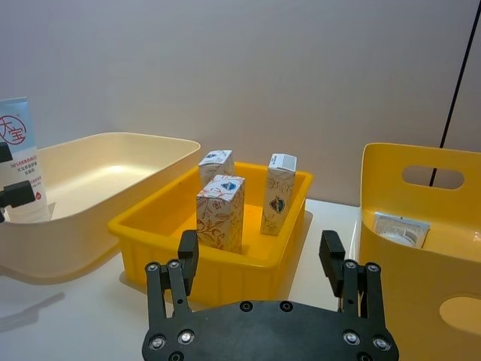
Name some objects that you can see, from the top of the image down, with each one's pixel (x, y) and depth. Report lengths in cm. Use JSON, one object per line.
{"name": "white tube", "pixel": [16, 130], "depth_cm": 38.5}
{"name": "white patterned box", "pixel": [215, 162], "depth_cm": 38.0}
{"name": "white patterned box", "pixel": [281, 169], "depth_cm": 37.0}
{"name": "cream plastic basin", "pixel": [89, 181], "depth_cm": 57.5}
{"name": "white patterned box", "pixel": [220, 204], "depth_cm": 28.8}
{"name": "yellow plastic bin", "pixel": [151, 230], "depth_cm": 36.1}
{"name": "yellow plastic bin", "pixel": [432, 293], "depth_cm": 19.4}

